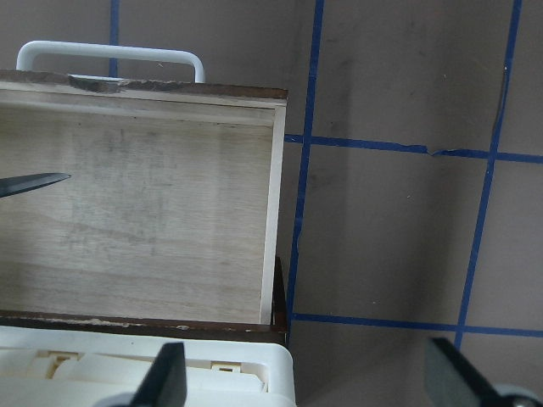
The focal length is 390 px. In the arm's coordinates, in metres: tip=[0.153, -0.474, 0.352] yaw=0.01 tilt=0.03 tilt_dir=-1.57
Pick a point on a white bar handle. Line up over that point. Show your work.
White bar handle: at (32, 48)
Where the gripper would land: (283, 215)
Gap right in the image ≈ -0.224 m
Gap up in the image ≈ 0.175 m
Image right, in the arm's axes = (cos(yaw), sin(yaw)) = (cos(0.01), sin(0.01)) = (1.000, 0.010)
Image up, in the arm's axes = (-sin(yaw), cos(yaw)) = (-0.010, 1.000)
Move = gap right * image right + gap up * image up = -0.224 * (1.000, 0.010) + 0.175 * (-0.010, 1.000) = (-0.226, 0.173) m
New position = tip + move = (0.153, -0.474) + (-0.226, 0.173) = (-0.073, -0.301) m
Length of the move = sqrt((-0.226)^2 + 0.173^2) = 0.285 m
Lined up already (within 0.02 m)? 0.285 >= 0.02, so no
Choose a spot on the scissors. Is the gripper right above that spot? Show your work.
Scissors: at (12, 186)
Where the gripper would land: (283, 215)
Gap right in the image ≈ -0.199 m
Gap up in the image ≈ 0.059 m
Image right, in the arm's axes = (cos(yaw), sin(yaw)) = (cos(0.01), sin(0.01)) = (1.000, 0.010)
Image up, in the arm's axes = (-sin(yaw), cos(yaw)) = (-0.010, 1.000)
Move = gap right * image right + gap up * image up = -0.199 * (1.000, 0.010) + 0.059 * (-0.010, 1.000) = (-0.200, 0.057) m
New position = tip + move = (0.153, -0.474) + (-0.200, 0.057) = (-0.047, -0.417) m
Length of the move = sqrt((-0.200)^2 + 0.057^2) = 0.208 m
Lined up (within 0.02 m)? 0.208 >= 0.02, so no
